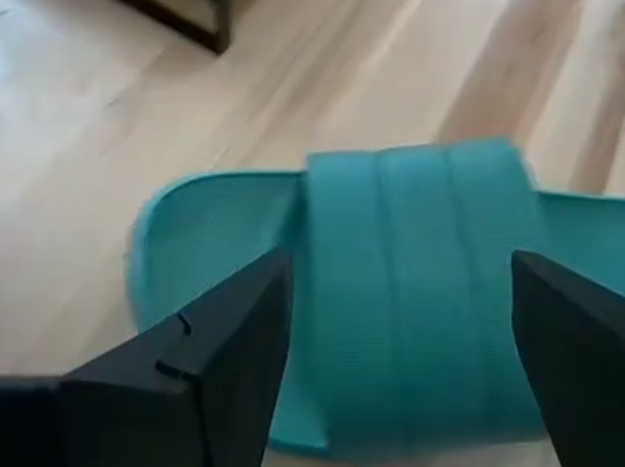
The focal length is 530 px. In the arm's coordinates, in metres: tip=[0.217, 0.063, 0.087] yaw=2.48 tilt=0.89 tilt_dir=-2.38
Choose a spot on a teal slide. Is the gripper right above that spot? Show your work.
Teal slide: at (465, 295)
Where the gripper would land: (363, 342)
Offset right in the picture ≈ 0.031 m
Offset up in the picture ≈ 0.014 m
Picture right, in the arm's axes = (cos(yaw), sin(yaw)) = (cos(2.48), sin(2.48)) = (-0.789, 0.614)
Picture up, in the arm's axes = (-sin(yaw), cos(yaw)) = (-0.614, -0.789)
Move = offset right × picture right + offset up × picture up = 0.031 × (-0.789, 0.614) + 0.014 × (-0.614, -0.789) = (-0.033, 0.008) m
Goal = tip + move = (0.217, 0.063) + (-0.033, 0.008) = (0.184, 0.071) m
Length of the move = √((-0.033)² + 0.008²) = 0.034 m
Lined up (within 0.02 m)? 0.034 ≥ 0.02, so no
